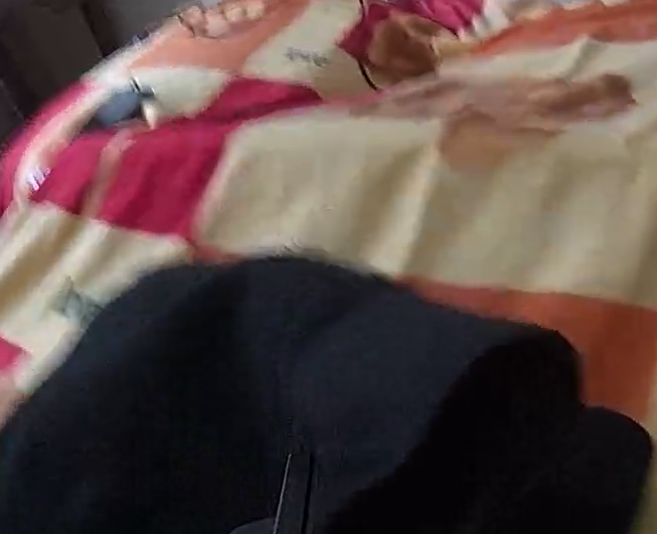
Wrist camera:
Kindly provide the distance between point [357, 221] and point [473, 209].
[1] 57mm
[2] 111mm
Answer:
1
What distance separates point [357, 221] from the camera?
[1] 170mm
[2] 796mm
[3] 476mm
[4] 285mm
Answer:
4
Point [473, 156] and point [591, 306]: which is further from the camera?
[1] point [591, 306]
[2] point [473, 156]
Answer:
2
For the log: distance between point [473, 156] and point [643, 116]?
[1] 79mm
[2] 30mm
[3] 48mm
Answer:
1
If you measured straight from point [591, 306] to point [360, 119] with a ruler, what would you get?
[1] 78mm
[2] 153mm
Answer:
2
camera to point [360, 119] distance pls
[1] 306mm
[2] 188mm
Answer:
1
